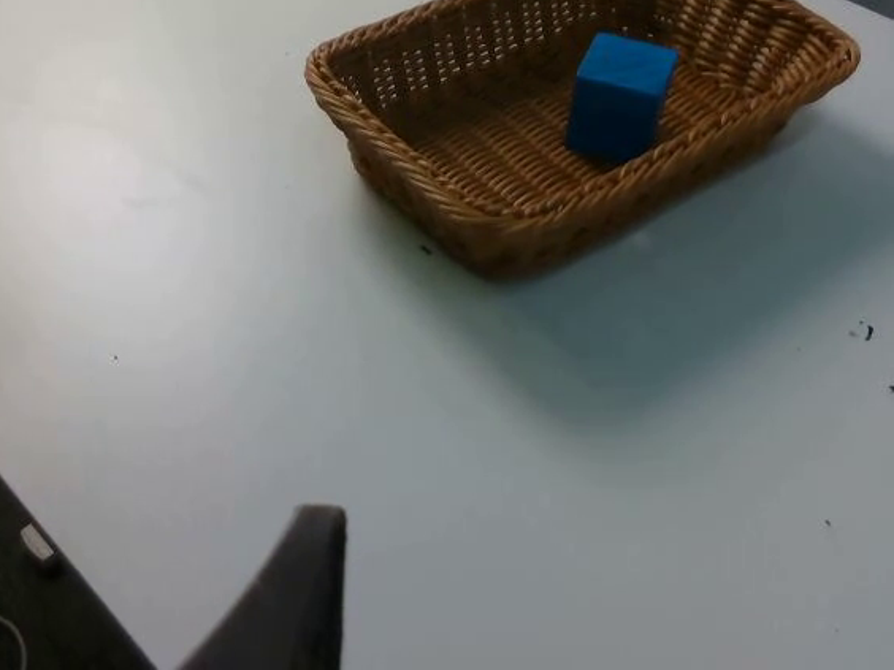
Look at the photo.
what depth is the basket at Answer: 48.1 cm.
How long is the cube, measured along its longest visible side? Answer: 6.9 cm.
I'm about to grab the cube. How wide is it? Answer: 4.8 cm.
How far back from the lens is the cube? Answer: 52.2 cm.
